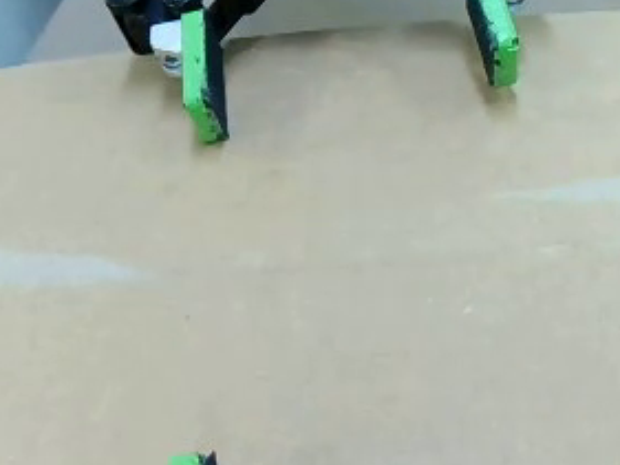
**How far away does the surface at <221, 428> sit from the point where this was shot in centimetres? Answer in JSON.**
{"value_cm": 17.1}

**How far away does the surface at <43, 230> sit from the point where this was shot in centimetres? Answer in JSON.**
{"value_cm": 22.7}

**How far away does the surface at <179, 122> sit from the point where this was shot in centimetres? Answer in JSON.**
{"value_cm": 25.6}

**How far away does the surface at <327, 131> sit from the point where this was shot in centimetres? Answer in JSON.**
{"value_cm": 24.2}

